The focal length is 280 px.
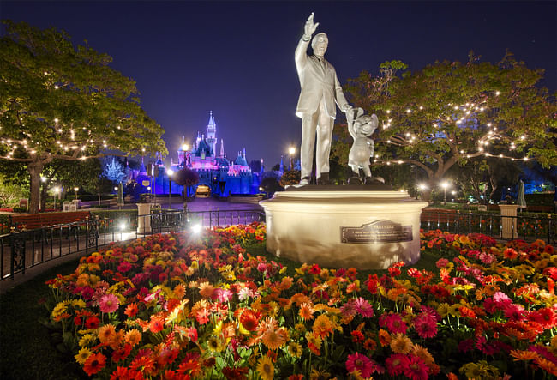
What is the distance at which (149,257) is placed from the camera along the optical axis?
194 inches

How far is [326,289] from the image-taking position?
3.14m

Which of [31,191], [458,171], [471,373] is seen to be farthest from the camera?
[458,171]

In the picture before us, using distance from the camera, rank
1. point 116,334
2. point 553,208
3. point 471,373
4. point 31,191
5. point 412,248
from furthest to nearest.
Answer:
point 553,208, point 31,191, point 412,248, point 116,334, point 471,373

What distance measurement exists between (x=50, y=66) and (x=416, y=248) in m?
17.3

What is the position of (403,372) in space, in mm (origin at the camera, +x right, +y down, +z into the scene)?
(897, 1313, 2031)

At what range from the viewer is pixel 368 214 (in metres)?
5.11

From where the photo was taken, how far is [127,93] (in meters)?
16.5

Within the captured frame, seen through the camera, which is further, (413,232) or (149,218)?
(149,218)

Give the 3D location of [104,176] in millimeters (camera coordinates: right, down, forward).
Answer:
(-37897, -2980, 61344)

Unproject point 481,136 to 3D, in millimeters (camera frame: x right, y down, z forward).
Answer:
(12138, -3182, 16906)

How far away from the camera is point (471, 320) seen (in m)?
2.43

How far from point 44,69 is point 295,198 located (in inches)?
582

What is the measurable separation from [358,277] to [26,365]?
404 centimetres

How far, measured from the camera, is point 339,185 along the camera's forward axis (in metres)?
5.79

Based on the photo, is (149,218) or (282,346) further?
(149,218)

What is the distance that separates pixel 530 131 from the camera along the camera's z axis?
15.4 m

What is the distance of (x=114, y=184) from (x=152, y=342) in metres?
78.5

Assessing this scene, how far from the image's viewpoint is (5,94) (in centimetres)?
1170

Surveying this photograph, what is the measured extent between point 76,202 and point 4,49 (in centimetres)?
1493

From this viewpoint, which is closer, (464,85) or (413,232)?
(413,232)

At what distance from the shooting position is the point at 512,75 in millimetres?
14617

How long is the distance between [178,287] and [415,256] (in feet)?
15.2
